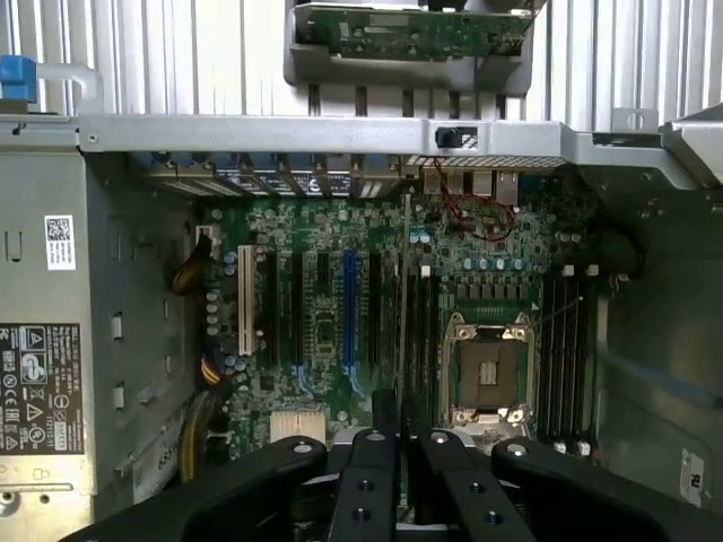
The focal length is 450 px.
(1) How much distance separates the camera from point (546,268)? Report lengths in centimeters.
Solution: About 37 centimeters.
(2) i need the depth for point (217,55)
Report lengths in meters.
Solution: Roughly 0.36 meters from the viewpoint.
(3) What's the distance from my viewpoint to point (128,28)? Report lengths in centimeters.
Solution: It's about 36 centimeters away.
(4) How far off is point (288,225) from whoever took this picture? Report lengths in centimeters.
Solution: 36 centimeters, roughly.
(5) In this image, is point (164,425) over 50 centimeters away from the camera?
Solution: no
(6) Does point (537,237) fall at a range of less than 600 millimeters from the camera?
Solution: yes
